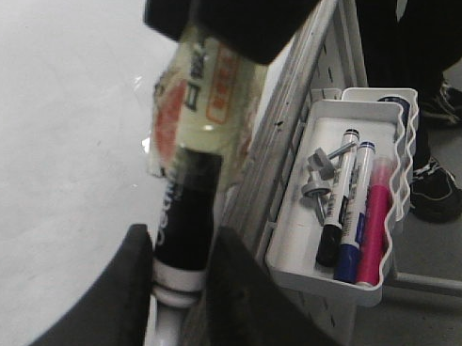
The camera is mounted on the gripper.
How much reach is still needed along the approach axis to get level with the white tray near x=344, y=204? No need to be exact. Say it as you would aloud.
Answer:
Twenty-five centimetres.
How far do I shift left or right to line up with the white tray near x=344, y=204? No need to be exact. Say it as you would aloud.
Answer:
Fourteen centimetres right.
